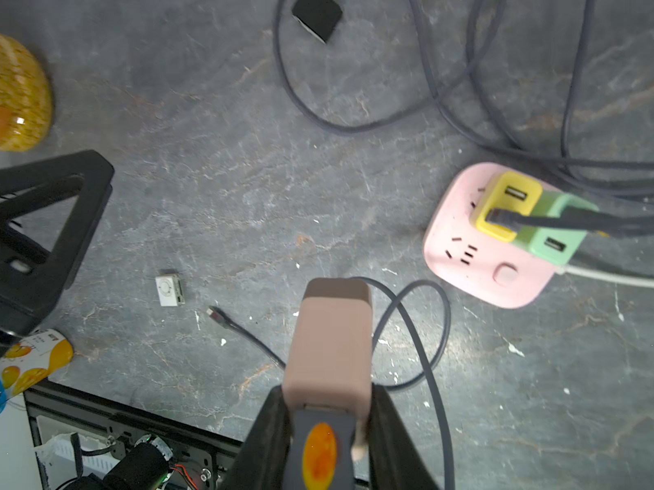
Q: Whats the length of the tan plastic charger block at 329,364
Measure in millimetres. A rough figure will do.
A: around 43 mm
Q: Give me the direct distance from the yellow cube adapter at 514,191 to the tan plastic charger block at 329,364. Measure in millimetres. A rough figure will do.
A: around 166 mm
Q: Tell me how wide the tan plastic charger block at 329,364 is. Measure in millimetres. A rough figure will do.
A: around 25 mm
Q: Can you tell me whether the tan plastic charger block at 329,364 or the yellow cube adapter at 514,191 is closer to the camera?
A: the tan plastic charger block
